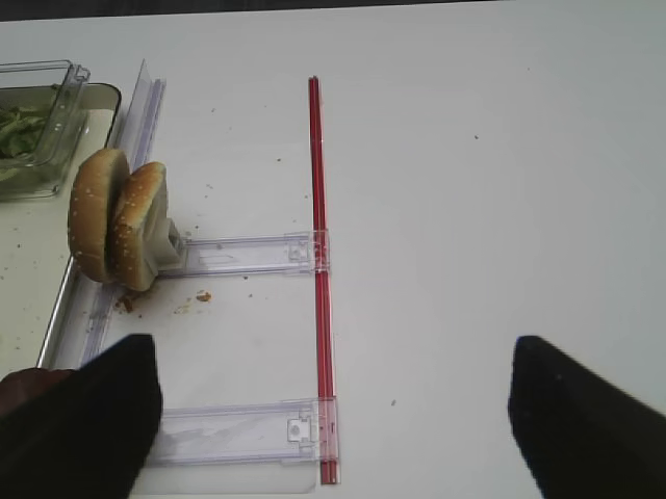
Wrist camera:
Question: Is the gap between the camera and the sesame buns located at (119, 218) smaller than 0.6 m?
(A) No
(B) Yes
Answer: B

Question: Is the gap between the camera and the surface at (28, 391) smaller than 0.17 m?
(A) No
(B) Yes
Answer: A

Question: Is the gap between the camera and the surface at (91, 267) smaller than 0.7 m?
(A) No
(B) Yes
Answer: B

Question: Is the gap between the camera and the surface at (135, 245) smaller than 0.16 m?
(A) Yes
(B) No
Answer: B

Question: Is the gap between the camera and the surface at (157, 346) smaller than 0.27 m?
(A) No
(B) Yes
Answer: A

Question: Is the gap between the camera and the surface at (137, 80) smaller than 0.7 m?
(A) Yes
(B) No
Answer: A

